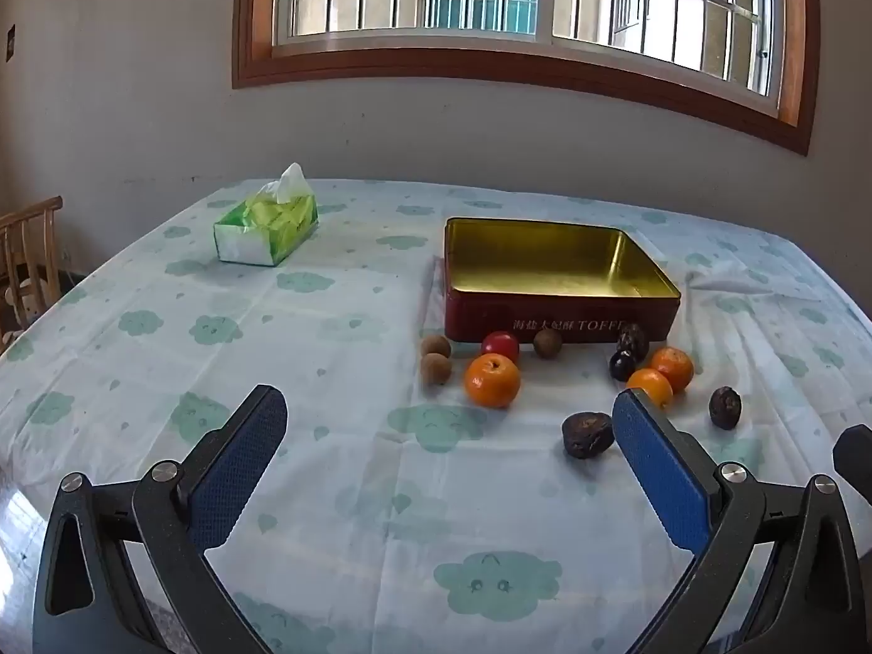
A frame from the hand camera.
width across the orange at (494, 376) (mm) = 40
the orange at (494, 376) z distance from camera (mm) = 266
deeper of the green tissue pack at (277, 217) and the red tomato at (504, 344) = green tissue pack
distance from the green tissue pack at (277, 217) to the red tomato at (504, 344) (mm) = 325
